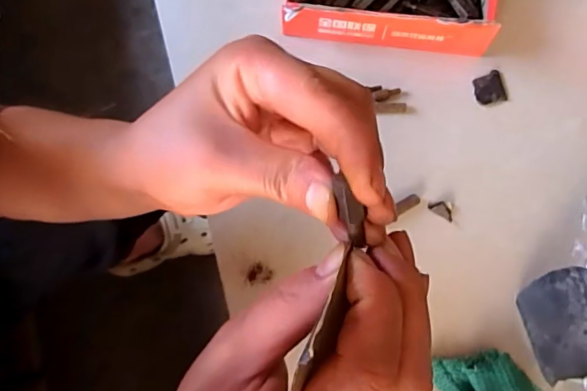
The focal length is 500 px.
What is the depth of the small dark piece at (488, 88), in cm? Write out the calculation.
Endpoints: (491, 69), (503, 103)
Physical size ≈ 3.6 cm
Size in pixels = √((503 − 491)² + (103 − 69)²) = 36 px
Distance from the camera = focal length × physical size / size in pixels = 500 × 3.6 / 36 = 50.0 cm
